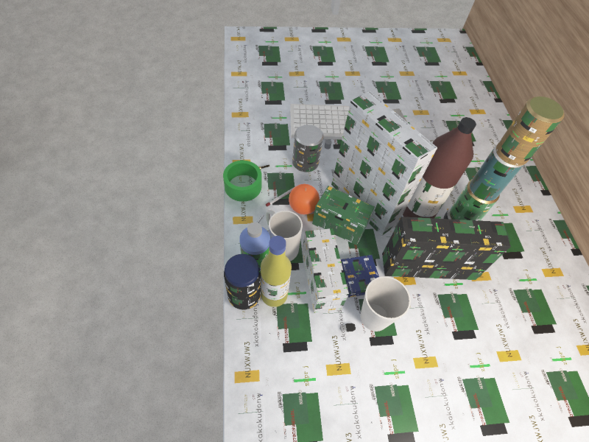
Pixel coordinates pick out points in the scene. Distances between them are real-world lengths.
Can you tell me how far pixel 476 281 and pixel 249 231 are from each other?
549 millimetres

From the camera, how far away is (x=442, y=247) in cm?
83.6

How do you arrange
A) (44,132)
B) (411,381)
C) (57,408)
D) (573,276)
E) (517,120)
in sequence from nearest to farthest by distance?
(517,120), (411,381), (573,276), (57,408), (44,132)

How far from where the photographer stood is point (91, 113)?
2.049 m

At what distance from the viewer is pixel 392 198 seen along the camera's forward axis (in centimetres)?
90.2

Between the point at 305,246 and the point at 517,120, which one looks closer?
the point at 517,120

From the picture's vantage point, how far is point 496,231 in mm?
846

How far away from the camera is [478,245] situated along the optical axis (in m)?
0.828

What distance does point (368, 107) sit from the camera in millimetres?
842

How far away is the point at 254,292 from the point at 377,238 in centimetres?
35.4

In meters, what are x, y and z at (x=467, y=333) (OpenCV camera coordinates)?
(0.379, 0.245, 0.895)

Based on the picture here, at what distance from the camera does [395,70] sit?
1.373 meters

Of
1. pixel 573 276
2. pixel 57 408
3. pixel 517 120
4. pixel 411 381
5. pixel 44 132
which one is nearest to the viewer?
pixel 517 120

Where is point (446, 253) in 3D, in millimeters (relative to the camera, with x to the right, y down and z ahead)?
(319, 69, 859)

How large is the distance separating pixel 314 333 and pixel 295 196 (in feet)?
1.057

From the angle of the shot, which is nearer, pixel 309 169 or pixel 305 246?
pixel 305 246

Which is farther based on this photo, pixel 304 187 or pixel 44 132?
pixel 44 132

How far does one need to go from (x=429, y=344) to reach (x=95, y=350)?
3.785 feet

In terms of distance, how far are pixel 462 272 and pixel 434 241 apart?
0.170 meters

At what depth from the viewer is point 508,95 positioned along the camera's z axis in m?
1.291

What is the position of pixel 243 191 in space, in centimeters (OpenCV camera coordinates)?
(-12.6, -7.3, 100.6)

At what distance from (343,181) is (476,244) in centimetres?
35.3

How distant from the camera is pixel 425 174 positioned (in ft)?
2.981
